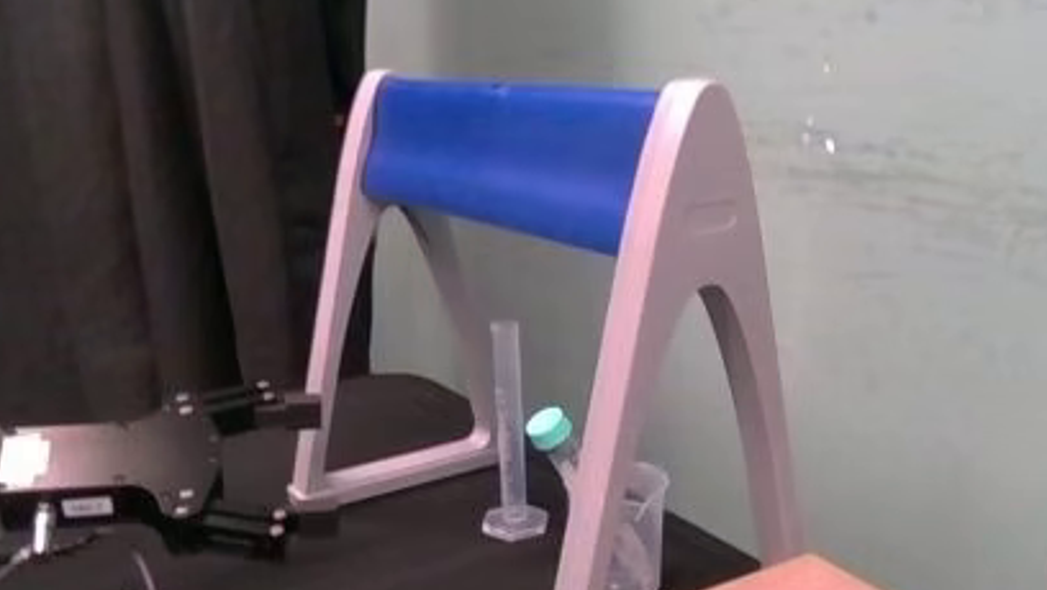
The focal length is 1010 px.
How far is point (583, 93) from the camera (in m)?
0.448
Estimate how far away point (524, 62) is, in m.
1.131
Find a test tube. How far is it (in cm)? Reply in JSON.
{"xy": [517, 522], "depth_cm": 63.5}
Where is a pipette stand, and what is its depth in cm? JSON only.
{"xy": [606, 170], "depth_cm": 43.0}
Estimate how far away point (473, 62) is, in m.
1.227
